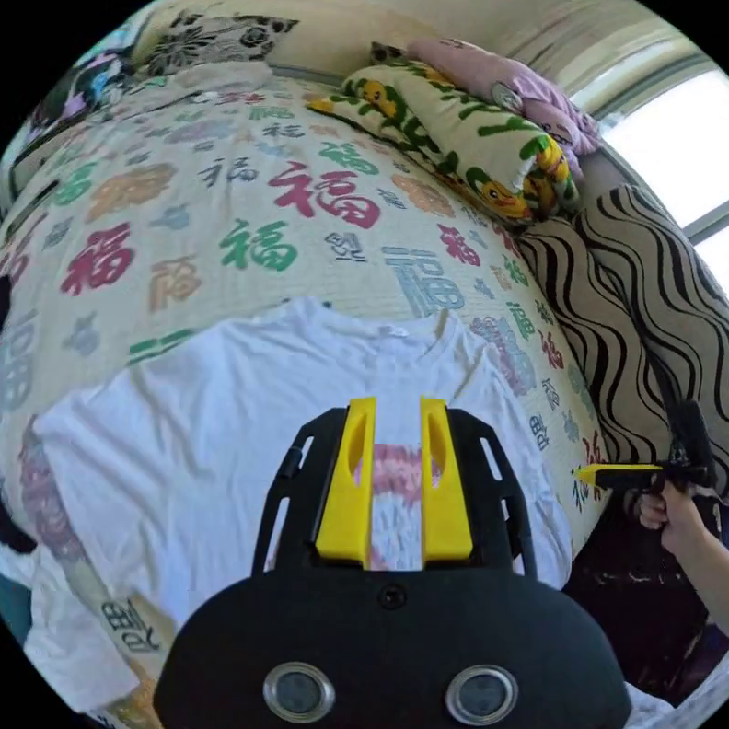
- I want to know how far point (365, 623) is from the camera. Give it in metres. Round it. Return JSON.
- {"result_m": 0.03}
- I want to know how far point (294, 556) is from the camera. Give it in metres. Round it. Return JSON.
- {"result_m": 0.05}
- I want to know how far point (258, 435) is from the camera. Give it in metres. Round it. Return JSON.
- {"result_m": 0.23}
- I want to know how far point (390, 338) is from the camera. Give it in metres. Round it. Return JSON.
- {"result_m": 0.33}
